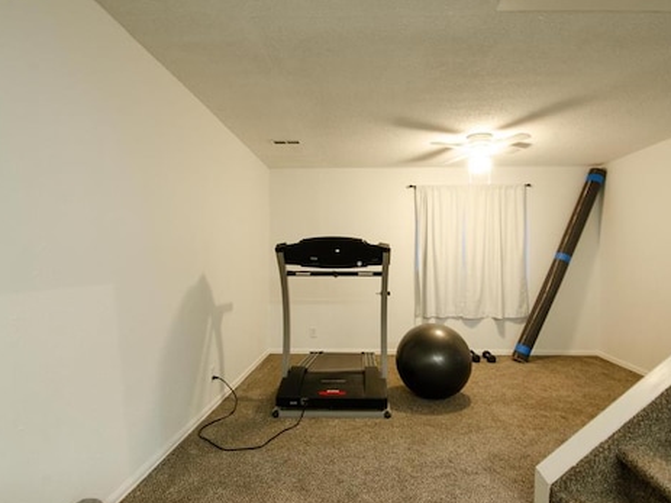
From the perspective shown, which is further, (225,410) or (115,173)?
(225,410)

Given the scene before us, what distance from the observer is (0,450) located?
3.32 ft

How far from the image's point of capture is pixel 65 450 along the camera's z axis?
1238 mm

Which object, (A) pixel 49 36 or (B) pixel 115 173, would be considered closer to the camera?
(A) pixel 49 36

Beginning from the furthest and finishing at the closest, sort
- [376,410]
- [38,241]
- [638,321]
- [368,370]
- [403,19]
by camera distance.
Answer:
1. [638,321]
2. [368,370]
3. [376,410]
4. [403,19]
5. [38,241]

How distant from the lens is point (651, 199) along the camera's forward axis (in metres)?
3.26

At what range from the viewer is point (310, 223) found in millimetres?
4043

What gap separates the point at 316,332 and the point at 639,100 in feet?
11.8

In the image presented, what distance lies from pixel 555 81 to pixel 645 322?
2761 mm

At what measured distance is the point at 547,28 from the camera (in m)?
1.58

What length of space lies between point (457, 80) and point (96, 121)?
6.45 ft

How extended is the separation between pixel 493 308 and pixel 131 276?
378 centimetres

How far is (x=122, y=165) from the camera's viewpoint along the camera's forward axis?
1.54 metres

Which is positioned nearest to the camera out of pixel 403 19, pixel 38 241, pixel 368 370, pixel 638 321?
pixel 38 241

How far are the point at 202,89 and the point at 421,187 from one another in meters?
2.68

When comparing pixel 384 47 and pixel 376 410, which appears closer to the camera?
pixel 384 47

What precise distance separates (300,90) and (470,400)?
8.86ft

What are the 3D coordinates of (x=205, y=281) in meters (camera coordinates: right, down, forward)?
(-0.97, 0.23, 2.38)

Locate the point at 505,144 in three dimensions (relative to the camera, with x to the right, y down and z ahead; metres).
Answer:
(1.45, -0.92, 2.80)

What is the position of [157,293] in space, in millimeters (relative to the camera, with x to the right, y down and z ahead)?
(-1008, 237, 1805)

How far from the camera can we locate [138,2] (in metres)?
1.36

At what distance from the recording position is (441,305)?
396 centimetres

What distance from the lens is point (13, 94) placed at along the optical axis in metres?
1.07
